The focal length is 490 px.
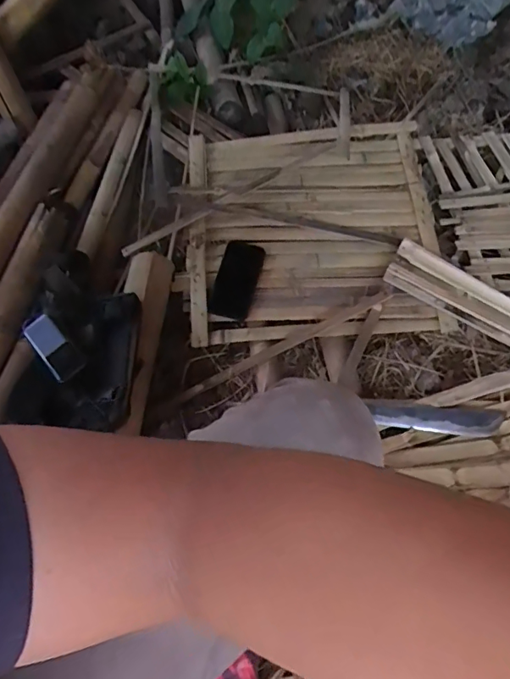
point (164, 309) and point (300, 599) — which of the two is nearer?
point (300, 599)

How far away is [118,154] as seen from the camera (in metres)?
1.085

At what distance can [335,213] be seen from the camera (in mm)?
1019

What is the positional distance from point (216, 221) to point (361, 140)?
0.390 meters

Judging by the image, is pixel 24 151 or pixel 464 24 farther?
pixel 464 24

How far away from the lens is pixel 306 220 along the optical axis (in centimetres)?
101.6

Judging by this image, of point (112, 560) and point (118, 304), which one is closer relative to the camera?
point (112, 560)

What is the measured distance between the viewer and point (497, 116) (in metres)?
1.309

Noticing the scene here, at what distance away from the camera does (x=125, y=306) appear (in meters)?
0.810

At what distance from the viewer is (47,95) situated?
1163mm

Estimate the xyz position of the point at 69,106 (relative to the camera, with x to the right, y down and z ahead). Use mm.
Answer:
(-421, -528, 1112)

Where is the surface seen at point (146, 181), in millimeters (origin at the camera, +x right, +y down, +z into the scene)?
(-254, -369, 1147)

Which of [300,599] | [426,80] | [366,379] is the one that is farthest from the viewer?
[426,80]

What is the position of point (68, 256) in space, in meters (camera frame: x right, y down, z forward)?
(-0.349, -0.154, 0.917)

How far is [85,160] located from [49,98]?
0.215 metres

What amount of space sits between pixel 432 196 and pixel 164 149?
2.076ft

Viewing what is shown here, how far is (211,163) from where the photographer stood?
106.2cm

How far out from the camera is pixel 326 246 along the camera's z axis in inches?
39.24

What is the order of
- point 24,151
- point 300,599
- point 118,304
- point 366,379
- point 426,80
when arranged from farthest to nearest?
point 426,80 → point 24,151 → point 366,379 → point 118,304 → point 300,599

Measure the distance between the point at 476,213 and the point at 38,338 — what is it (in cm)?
93.8

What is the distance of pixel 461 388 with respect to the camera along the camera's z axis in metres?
0.853

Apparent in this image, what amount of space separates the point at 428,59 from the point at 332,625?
5.233 feet

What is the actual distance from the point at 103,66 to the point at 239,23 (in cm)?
47.7
